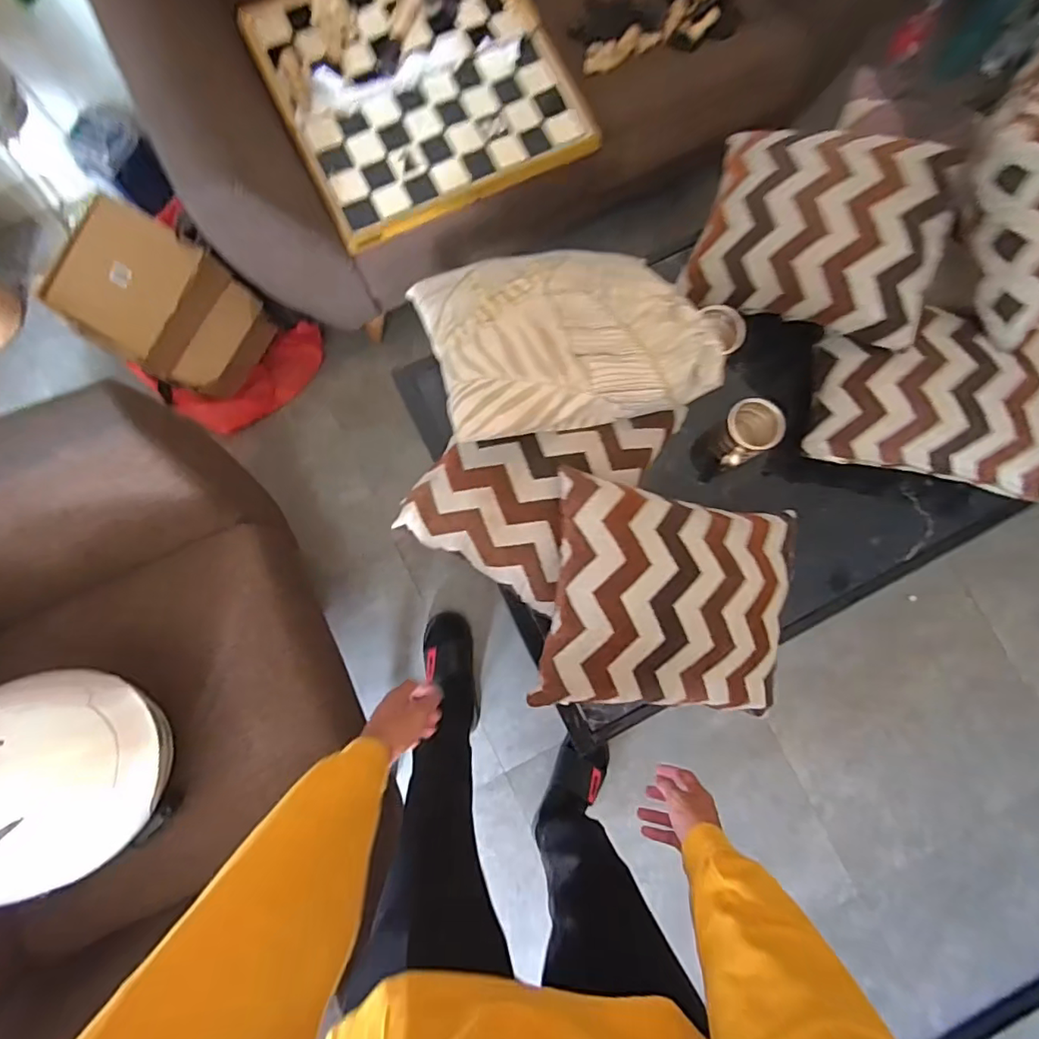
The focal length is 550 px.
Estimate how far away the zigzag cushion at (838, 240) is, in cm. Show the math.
Edge pixels: (714, 200), (944, 253)
Physical size ≈ 34.0 cm
Apparent size = √((944 - 714)² + (253 - 200)²) = 236 px
Distance = focal length · physical size / apparent size = 550 · 34.0 / 236 = 79.2 cm
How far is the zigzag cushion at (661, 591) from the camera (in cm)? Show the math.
Edge pixels: (555, 591), (788, 591)
Physical size ≈ 29.9 cm
Apparent size = 788 - 555 = 233 px
Distance = focal length · physical size / apparent size = 550 · 29.9 / 233 = 70.6 cm
